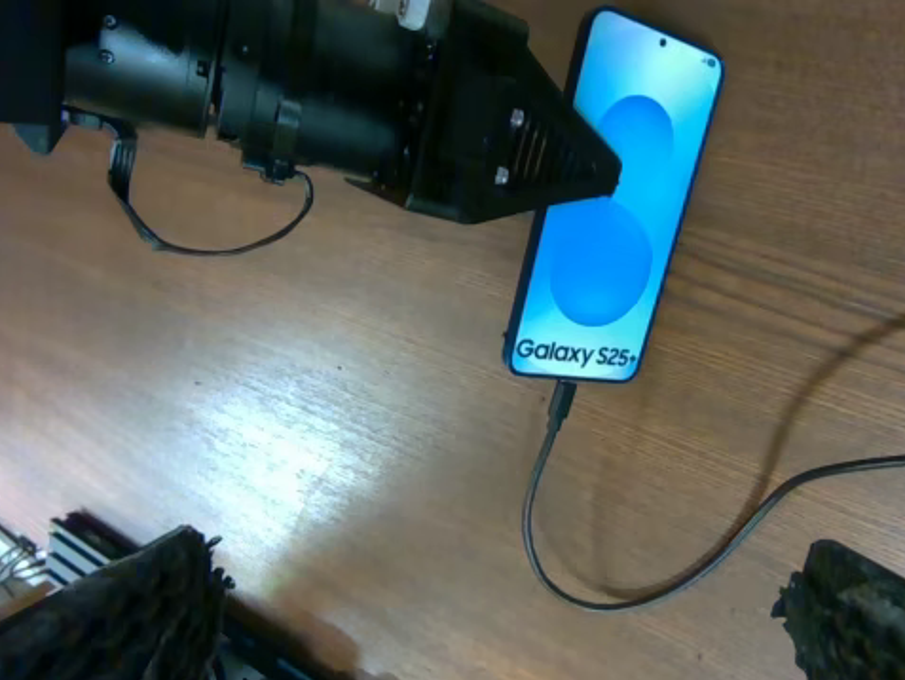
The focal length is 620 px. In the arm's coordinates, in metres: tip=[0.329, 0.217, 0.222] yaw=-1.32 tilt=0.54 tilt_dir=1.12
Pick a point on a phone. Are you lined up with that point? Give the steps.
Phone: pixel (644, 82)
Where the gripper would land: (706, 372)
Offset right in the picture ≈ -0.024 m
Offset up in the picture ≈ 0.129 m
Picture right, in the arm's axes = (cos(yaw), sin(yaw)) = (cos(-1.32), sin(-1.32)) = (0.248, -0.969)
Picture up, in the arm's axes = (-sin(yaw), cos(yaw)) = (0.969, 0.248)
Move = offset right · picture right + offset up · picture up = -0.024 · (0.248, -0.969) + 0.129 · (0.969, 0.248) = (0.119, 0.055) m
Target = tip + move = (0.329, 0.217) + (0.119, 0.055) = (0.448, 0.272) m
Distance to move = √(0.119² + 0.055²) = 0.131 m
Lined up (within 0.02 m)? 0.131 ≥ 0.02, so no
